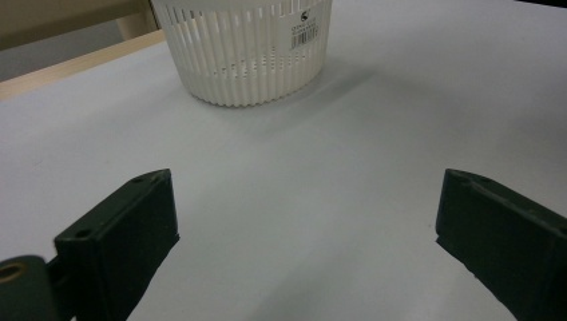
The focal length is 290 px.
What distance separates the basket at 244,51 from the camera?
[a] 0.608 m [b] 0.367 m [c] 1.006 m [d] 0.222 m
d
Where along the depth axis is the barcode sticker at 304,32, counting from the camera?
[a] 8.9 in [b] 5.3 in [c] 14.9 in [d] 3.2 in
a
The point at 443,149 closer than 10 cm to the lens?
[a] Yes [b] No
b
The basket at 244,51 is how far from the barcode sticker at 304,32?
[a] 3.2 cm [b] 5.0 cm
b
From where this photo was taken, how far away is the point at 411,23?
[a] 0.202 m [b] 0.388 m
b
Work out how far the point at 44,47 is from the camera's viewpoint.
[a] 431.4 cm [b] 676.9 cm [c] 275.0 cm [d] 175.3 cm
d
